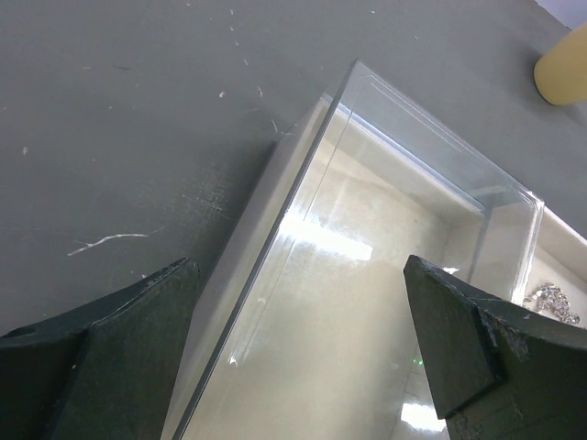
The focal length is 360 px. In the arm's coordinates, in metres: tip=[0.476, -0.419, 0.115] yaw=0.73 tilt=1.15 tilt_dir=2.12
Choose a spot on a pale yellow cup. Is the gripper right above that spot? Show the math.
Pale yellow cup: pixel (564, 72)
Where the gripper would land: (249, 282)
Error right in the image ≈ 0.326 m
Error up in the image ≈ 0.228 m
Image right, in the arm's axes = (cos(yaw), sin(yaw)) = (cos(0.73), sin(0.73)) = (0.745, 0.667)
Image up, in the arm's axes = (-sin(yaw), cos(yaw)) = (-0.667, 0.745)
Move = error right * image right + error up * image up = 0.326 * (0.745, 0.667) + 0.228 * (-0.667, 0.745) = (0.091, 0.387) m
Target = tip + move = (0.476, -0.419) + (0.091, 0.387) = (0.567, -0.032) m
Length of the move = sqrt(0.091^2 + 0.387^2) = 0.398 m
Lined up (within 0.02 m)? 0.398 >= 0.02, so no
